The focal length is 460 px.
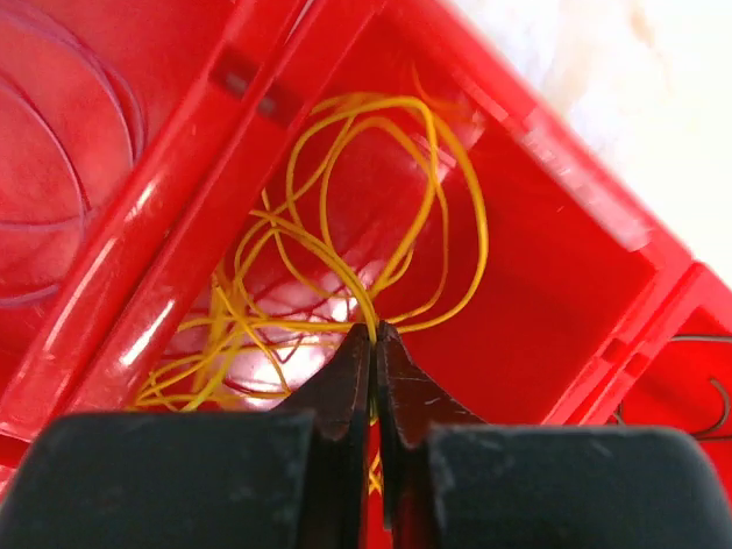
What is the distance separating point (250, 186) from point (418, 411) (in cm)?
5.8

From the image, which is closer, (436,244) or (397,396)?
(397,396)

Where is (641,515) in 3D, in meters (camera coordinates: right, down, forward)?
(0.018, 0.016, 0.029)

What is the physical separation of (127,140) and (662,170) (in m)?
0.225

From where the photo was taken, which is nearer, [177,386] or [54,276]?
[54,276]

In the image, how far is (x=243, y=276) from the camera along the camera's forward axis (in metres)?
0.172

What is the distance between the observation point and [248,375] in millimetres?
186

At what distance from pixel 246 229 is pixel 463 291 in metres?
0.090

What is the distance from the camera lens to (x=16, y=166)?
0.142 meters

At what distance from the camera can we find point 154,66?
0.143m

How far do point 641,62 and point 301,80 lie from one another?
0.169m

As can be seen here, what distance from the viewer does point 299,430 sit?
3.5 cm

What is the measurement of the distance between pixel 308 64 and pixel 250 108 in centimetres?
1.5

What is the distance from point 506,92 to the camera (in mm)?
96

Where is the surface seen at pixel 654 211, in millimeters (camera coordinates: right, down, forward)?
(139, -31, 216)

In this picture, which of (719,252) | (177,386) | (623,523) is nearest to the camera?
(623,523)

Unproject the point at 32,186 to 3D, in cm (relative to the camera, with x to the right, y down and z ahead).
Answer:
(-10.7, -2.8, 14.5)

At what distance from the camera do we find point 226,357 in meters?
0.179

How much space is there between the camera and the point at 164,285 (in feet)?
0.333

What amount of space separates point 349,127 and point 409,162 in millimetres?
27

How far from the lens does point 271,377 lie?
18.8 centimetres

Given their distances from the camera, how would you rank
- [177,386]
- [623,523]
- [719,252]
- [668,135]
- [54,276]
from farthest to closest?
[719,252] > [668,135] > [177,386] > [54,276] > [623,523]

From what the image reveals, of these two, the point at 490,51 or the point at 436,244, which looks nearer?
the point at 490,51
